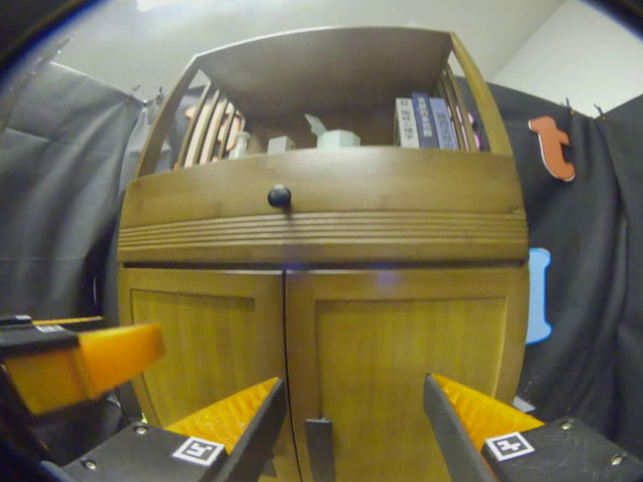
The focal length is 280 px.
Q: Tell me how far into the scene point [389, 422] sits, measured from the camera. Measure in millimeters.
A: Depth: 234 millimetres.
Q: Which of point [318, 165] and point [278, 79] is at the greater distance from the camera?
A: Point [278, 79] is deeper.
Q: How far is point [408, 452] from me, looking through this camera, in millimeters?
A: About 222 millimetres from the camera.
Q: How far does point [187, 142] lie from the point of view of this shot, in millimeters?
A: Maybe 513 millimetres.
